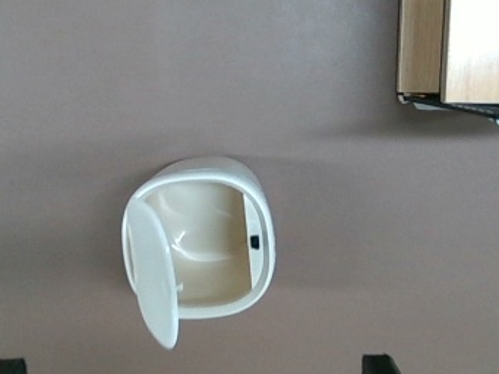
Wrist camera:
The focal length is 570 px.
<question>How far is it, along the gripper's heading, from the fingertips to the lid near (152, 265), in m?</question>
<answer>0.331</answer>
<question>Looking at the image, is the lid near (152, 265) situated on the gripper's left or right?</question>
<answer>left</answer>
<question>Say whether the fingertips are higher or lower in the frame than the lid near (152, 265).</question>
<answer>lower</answer>
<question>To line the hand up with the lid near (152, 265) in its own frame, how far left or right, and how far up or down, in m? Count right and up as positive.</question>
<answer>(-0.065, -0.084)</answer>
